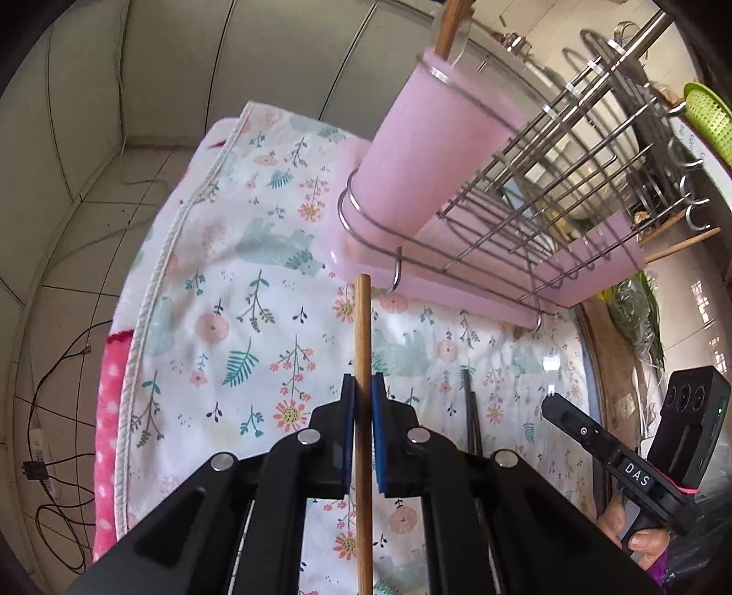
The depth at the surface at [427, 366] is 21.1 centimeters.
Measured in 3D, the distance from the surface at [427, 366] to the surface at [413, 366] is 1.3 centimeters.
Along the camera's viewing axis, the surface at [454, 183] is 14.0 centimeters out.
From where the picture was taken, the surface at [413, 366] is about 20.6 centimeters away.
In this photo, of the surface at [418, 236] and the surface at [136, 304], the more distant one is the surface at [418, 236].
